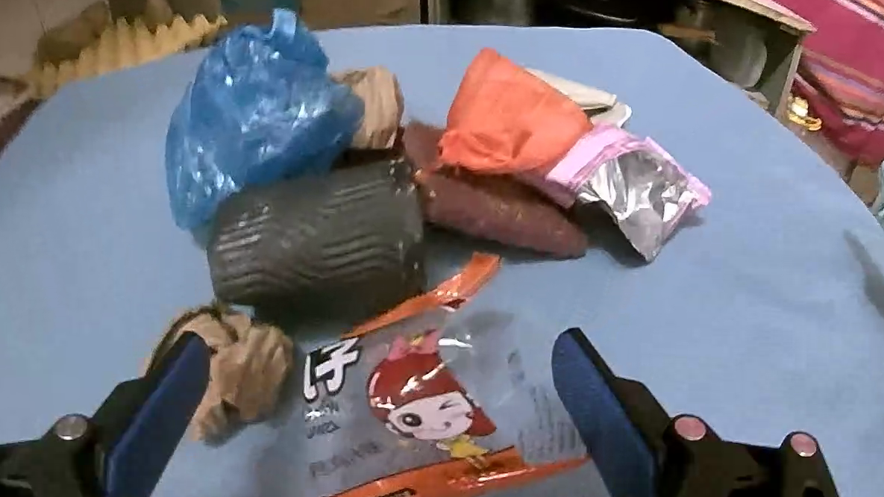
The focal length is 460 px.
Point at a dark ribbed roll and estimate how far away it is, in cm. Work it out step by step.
Pixel: (316, 235)
Edge pixels: (210, 271), (424, 230)
Size in the image = √((424 − 210)² + (271 − 230)²) = 218 px
Physical size ≈ 7.3 cm
Depth = focal length × physical size / size in the image = 460 × 7.3 / 218 = 15.4 cm
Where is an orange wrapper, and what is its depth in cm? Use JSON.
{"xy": [508, 119], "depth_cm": 19.4}
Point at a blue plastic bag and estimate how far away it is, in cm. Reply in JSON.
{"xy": [249, 116], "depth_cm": 16.7}
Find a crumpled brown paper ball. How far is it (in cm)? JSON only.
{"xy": [237, 374], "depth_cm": 13.0}
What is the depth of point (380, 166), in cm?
17.2
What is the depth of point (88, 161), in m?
0.29
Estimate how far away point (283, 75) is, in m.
0.17
